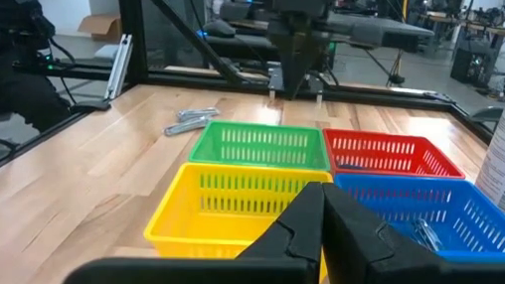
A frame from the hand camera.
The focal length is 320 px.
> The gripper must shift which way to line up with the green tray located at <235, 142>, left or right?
left
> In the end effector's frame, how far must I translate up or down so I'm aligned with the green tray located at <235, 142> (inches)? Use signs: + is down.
4.0
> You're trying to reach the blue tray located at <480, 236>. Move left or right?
right
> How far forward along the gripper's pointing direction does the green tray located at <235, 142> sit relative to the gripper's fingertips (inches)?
12.4
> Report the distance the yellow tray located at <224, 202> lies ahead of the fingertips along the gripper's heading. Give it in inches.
7.9
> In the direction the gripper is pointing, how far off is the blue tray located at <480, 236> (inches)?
6.3
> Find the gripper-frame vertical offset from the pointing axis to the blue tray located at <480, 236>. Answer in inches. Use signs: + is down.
5.5
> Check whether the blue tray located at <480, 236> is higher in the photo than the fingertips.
no
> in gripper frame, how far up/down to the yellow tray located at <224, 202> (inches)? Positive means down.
5.0
